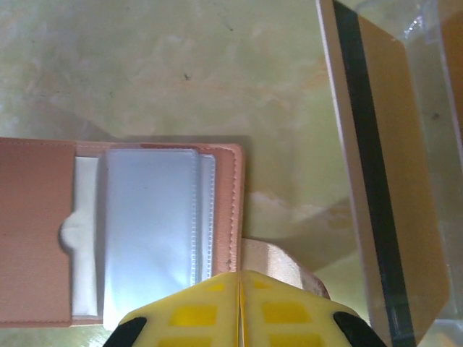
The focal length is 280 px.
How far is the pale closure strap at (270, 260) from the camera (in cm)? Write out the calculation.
Actual size ≈ 3.4 cm
Opposite edges: (241, 250), (318, 277)
Apparent size = √((318 − 241)² + (277 − 250)²) = 82 px
Depth = focal length × actual size ÷ apparent size = 280 × 3.4 ÷ 82 = 11.6 cm
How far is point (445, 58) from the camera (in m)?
0.091
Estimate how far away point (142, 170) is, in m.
0.139
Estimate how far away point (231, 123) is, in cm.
12.8
